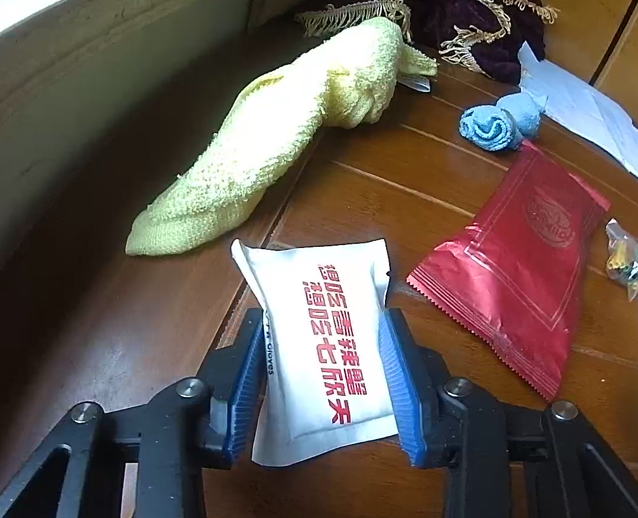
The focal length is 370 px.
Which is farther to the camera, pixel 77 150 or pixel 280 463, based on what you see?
pixel 77 150

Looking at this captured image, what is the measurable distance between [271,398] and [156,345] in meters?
0.045

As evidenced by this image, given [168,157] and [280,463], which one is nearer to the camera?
[280,463]

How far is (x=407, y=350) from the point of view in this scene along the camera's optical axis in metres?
0.096

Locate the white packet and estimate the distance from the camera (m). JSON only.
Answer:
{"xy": [324, 339], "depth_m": 0.122}

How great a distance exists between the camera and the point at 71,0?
0.084 m

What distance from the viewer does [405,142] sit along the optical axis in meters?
0.216

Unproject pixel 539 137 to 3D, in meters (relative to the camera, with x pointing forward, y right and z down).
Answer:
(0.275, 0.200, -0.106)

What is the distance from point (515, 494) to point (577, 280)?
10.9 centimetres

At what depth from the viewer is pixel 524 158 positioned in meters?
0.212

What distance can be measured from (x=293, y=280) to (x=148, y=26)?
16.1 centimetres

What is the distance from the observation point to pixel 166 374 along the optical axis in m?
0.114

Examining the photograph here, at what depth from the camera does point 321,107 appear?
0.528ft

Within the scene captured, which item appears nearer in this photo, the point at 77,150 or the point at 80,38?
the point at 80,38

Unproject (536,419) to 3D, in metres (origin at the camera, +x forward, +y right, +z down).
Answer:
(0.072, 0.052, 0.040)

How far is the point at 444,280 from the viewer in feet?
0.500

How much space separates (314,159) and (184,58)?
128mm

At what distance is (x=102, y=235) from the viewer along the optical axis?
138 mm
